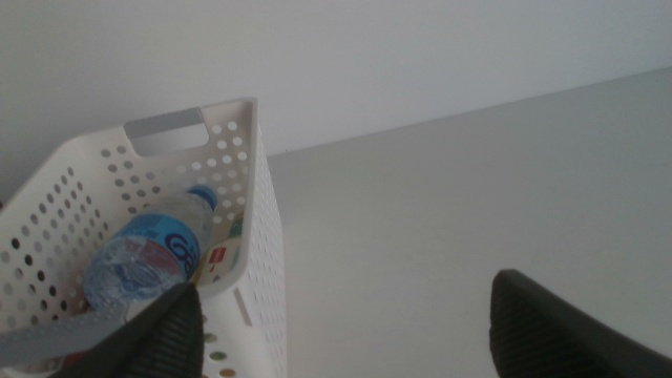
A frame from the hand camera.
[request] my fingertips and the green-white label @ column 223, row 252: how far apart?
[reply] 343 millimetres.
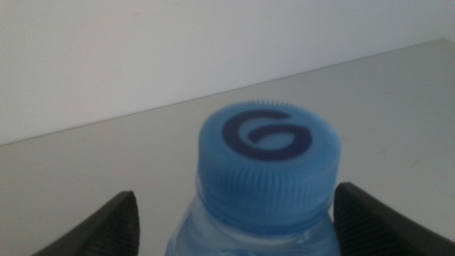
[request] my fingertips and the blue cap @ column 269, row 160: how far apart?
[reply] 201 millimetres.
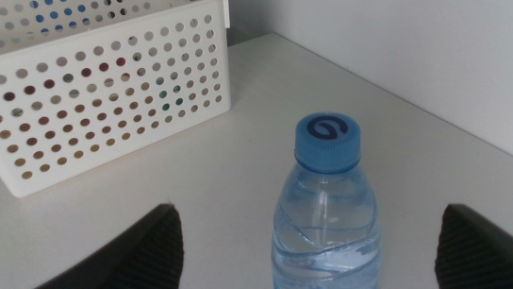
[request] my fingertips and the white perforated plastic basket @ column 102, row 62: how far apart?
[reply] 328 millimetres.
